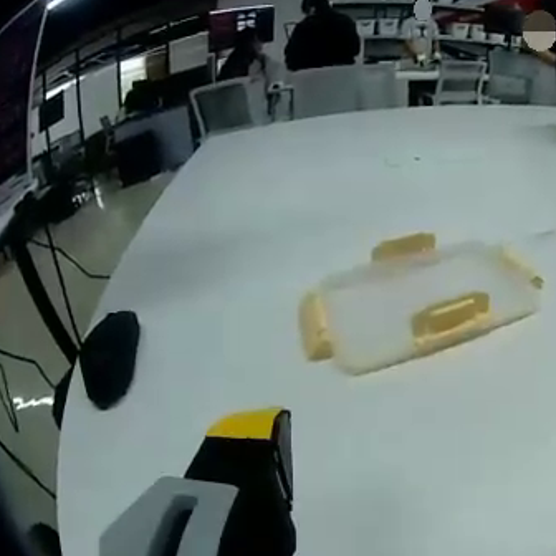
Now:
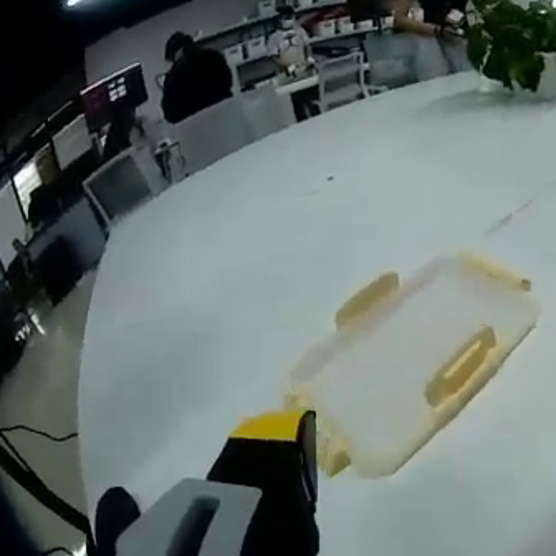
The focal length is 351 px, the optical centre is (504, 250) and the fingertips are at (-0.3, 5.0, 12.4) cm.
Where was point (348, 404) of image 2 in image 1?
[351, 315]
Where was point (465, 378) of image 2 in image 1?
[451, 325]
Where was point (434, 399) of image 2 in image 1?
[418, 331]
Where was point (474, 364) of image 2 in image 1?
[461, 317]
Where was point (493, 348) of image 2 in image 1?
[485, 313]
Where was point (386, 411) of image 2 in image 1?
[375, 329]
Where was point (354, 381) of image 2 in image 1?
[364, 302]
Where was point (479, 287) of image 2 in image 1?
[498, 271]
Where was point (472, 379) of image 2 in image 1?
[458, 330]
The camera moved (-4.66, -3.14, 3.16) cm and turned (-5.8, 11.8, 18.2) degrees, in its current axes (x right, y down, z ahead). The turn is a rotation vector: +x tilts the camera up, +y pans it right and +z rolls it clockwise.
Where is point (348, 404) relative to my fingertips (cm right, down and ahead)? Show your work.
Match in image 1: (351, 315)
Lens distortion: too large to triangulate
Estimated depth ~ 19.8 cm
Right of the camera ~ -10.2 cm
Down from the camera ~ 10.0 cm
From the fingertips = (right, down, depth) - fingertips = (-10.2, 10.0, 19.8) - (-0.3, 5.0, 12.4) = (-9.9, 5.0, 7.4) cm
If I closed now, would that point be between the fingertips? no
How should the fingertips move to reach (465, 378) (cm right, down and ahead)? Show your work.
Match in image 1: (451, 325)
Lens distortion: small
With the camera's turn undone = (451, 325) rotated by (5.8, -11.8, -18.2) degrees = (398, 316)
Disparity in x = 398 - 465 = -67 px
Pixels from centre = 398 - 504 = -106 px
Depth = (focal length * move right - pixels from centre * move ahead) / disparity = (351 * (-4.66) - (-106) * 3.16) / (-67) = (-1635.66 - (-334.96)) / (-67) = -1300.7 / (-67) = 19.4 cm
Right of the camera ~ -2.2 cm
Down from the camera ~ 7.4 cm
From the fingertips = (right, down, depth) - fingertips = (-2.2, 7.4, 19.4) - (-0.3, 5.0, 12.4) = (-1.9, 2.4, 7.0) cm
If I closed now, would that point be between the fingertips? no
